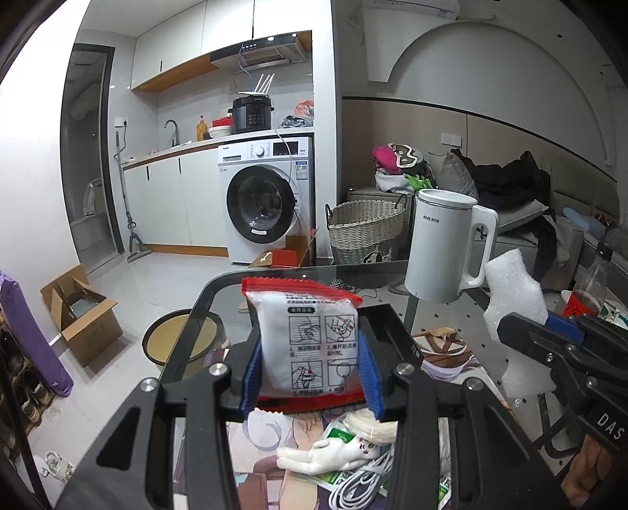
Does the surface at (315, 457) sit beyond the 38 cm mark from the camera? nope
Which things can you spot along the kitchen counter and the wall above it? A faucet, a bottle, a black cooker, white cabinets and a range hood.
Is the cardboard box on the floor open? Yes, its flaps are open.
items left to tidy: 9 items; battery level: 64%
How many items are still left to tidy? 9 items
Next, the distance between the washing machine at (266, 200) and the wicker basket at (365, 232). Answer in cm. I get 68 cm.
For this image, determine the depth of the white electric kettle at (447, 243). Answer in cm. I'd estimate 42 cm.
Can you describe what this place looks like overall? It is a lived-in home with a white kitchen area at the back left and a cluttered sofa on the right. In front is a glass table holding various items, with a black gripper reaching over it around a red and white packet. An open cardboard box and some shoes sit on the left side of the room.
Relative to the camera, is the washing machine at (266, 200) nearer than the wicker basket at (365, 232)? nope
